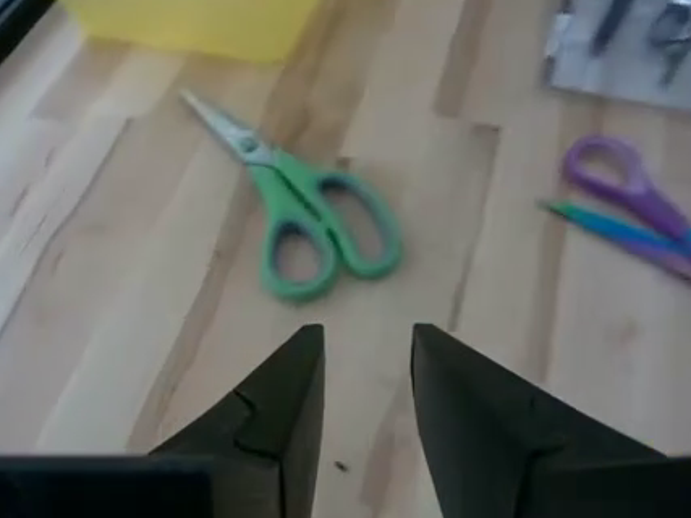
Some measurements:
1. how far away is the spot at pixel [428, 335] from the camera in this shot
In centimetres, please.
10.1 centimetres
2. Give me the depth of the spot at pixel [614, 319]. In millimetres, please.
252 millimetres
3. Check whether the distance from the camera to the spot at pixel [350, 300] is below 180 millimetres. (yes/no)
no
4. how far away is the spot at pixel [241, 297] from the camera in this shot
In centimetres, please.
27.0 centimetres
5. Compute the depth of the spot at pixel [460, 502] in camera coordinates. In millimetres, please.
81 millimetres
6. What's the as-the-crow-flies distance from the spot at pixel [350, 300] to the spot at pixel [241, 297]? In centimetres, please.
5.6 centimetres
